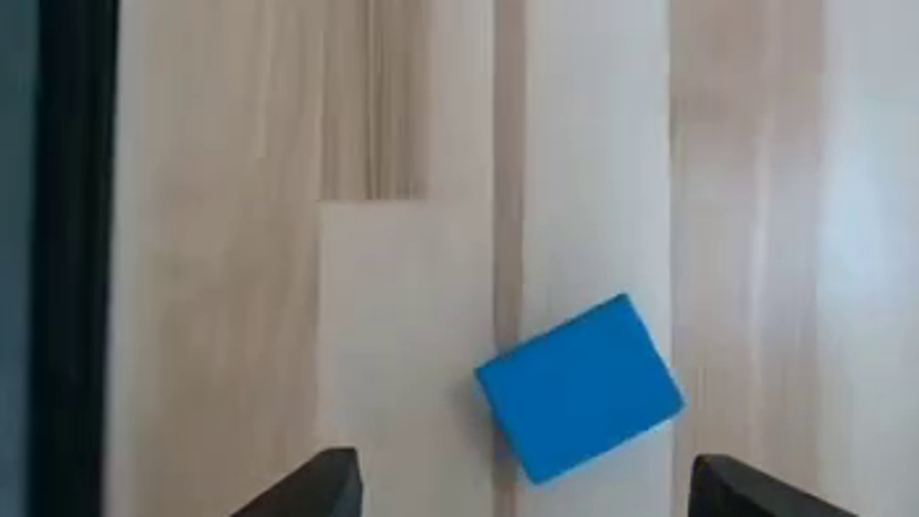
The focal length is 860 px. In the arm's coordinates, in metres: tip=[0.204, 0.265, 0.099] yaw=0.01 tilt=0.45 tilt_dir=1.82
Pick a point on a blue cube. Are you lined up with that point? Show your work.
Blue cube: pixel (578, 389)
Spot straight below the gripper: (538, 452)
Error right in the image ≈ 0.009 m
Error up in the image ≈ 0.014 m
Image right, in the arm's axes = (cos(yaw), sin(yaw)) = (cos(0.01), sin(0.01)) = (1.000, 0.010)
Image up, in the arm's axes = (-sin(yaw), cos(yaw)) = (-0.010, 1.000)
Move = error right × image right + error up × image up = 0.009 × (1.000, 0.010) + 0.014 × (-0.010, 1.000) = (0.009, 0.014) m
Goal = tip + move = (0.204, 0.265) + (0.009, 0.014) = (0.213, 0.279) m
Length of the move = √(0.009² + 0.014²) = 0.017 m
Lined up (within 0.02 m)? 0.017 < 0.02, so yes
